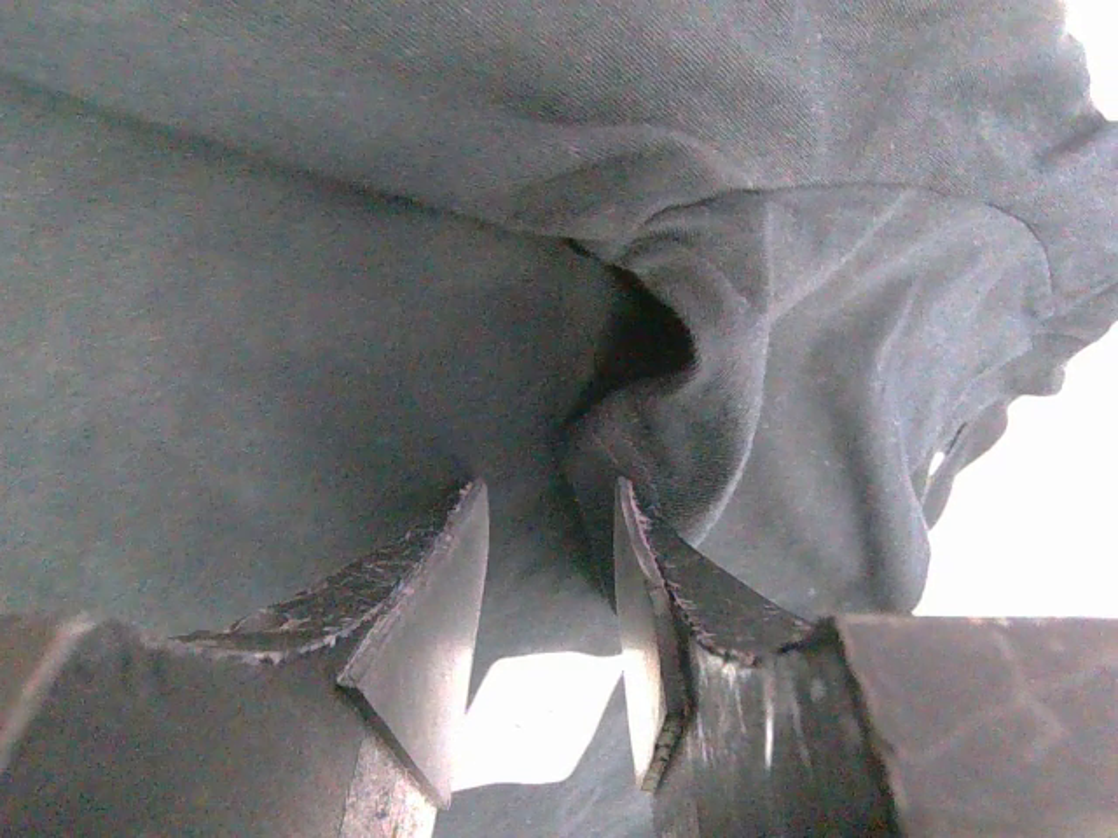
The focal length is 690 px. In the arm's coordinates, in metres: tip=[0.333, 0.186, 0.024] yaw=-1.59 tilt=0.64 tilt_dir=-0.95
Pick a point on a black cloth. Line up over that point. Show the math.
Black cloth: pixel (746, 257)
Going straight down, the gripper lands at: (524, 474)
Offset right in the image ≈ 0.037 m
Offset up in the image ≈ 0.052 m
Image right, in the arm's axes = (cos(yaw), sin(yaw)) = (cos(-1.59), sin(-1.59)) = (-0.019, -1.000)
Image up, in the arm's axes = (-sin(yaw), cos(yaw)) = (1.000, -0.019)
Move = offset right × image right + offset up × image up = 0.037 × (-0.019, -1.000) + 0.052 × (1.000, -0.019) = (0.051, -0.038) m
New position = tip + move = (0.333, 0.186) + (0.051, -0.038) = (0.384, 0.148) m
Length of the move = √(0.051² + (-0.038)²) = 0.064 m
Lined up before the move (within 0.02 m)? 0.064 ≥ 0.02, so no
